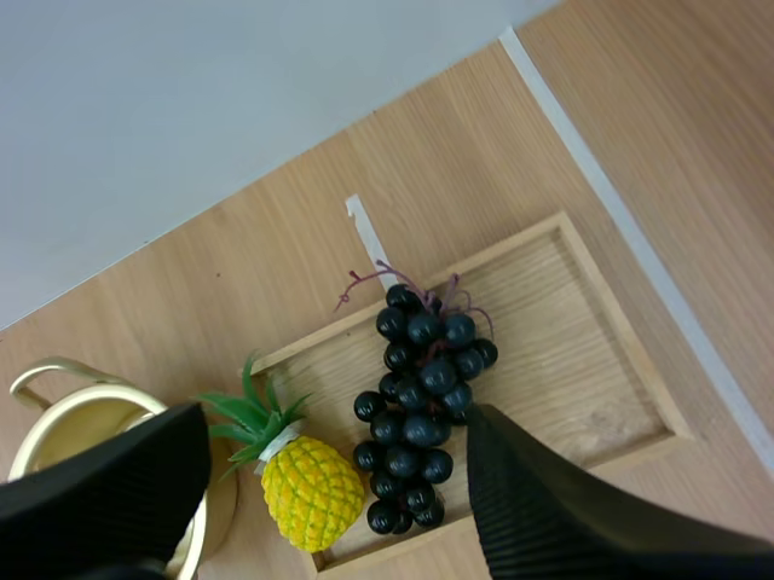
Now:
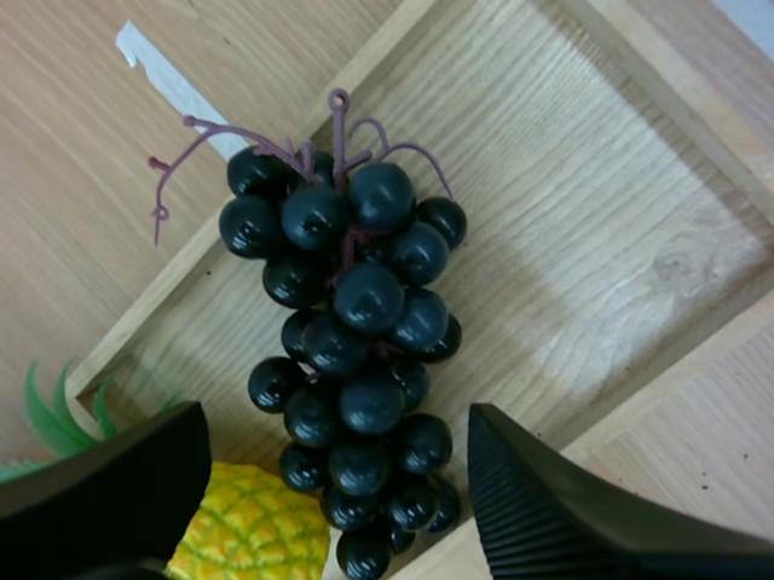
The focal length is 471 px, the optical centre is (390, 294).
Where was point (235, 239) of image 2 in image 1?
[382, 326]
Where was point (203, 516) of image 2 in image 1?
[310, 458]
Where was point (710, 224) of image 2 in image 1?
[627, 403]
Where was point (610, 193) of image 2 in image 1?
[578, 368]
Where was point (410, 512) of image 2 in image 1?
[417, 500]
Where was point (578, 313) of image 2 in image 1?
[543, 428]
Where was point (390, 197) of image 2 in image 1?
[463, 332]
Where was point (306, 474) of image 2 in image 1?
[367, 460]
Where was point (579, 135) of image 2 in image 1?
[570, 333]
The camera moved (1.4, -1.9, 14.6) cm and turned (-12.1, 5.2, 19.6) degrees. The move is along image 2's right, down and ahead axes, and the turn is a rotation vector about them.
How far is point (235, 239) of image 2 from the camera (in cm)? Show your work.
In image 1: (382, 326)
Lens distortion: small
Without the rotation = (382, 326) rotated by (12.1, -5.2, -19.6) degrees = (334, 236)
Parallax in x = 334 - 235 = 99 px
Pixels from centre = 334 - 390 = -56 px
Depth = (focal length × move right - pixels from centre × move ahead) / parallax = (471 × 1.4 - (-56) × 14.6) / 99 = (659.4 - (-817.6)) / 99 = 1477 / 99 = 14.9 cm
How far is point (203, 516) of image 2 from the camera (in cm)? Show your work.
In image 1: (310, 458)
Lens distortion: small
Without the rotation = (310, 458) rotated by (12.1, -5.2, -19.6) degrees = (313, 379)
Parallax in y = 379 - 516 = -137 px
Pixels from centre = 379 - 294 = 85 px
Depth = (focal length × move down - pixels from centre × move ahead) / parallax = (471 × (-1.9) - 85 × 14.6) / (-137) = (-894.9 - 1241) / (-137) = -2135.9 / (-137) = 15.6 cm
